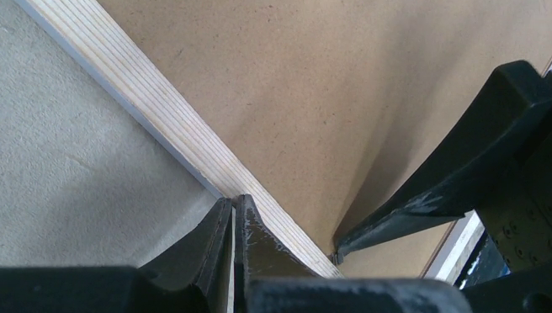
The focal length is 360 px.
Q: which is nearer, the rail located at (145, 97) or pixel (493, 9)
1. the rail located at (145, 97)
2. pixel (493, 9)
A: 1
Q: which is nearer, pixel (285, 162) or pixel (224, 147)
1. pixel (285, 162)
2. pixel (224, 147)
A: 2
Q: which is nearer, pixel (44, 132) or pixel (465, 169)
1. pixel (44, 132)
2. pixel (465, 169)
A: 1
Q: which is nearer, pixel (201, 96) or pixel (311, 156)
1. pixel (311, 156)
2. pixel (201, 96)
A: 2
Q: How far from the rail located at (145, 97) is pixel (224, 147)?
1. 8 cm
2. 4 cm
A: 2
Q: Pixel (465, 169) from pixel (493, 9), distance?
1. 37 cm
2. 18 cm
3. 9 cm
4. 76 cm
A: 2
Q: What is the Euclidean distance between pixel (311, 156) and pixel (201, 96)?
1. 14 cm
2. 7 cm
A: 2
